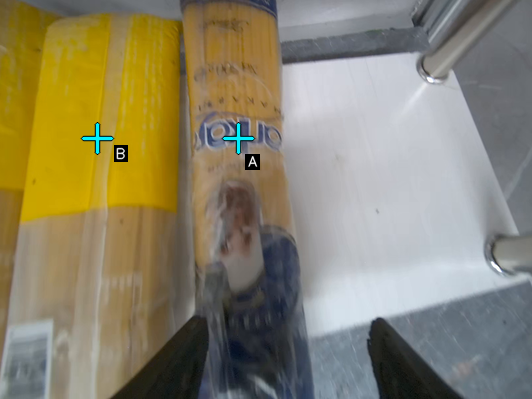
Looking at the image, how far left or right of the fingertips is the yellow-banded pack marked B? left 0.107 m
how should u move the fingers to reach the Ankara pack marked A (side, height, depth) left 0.029 m, up 0.057 m, forward 0.076 m
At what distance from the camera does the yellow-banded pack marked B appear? 0.126 m
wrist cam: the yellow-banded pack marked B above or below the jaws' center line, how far up 0.060 m
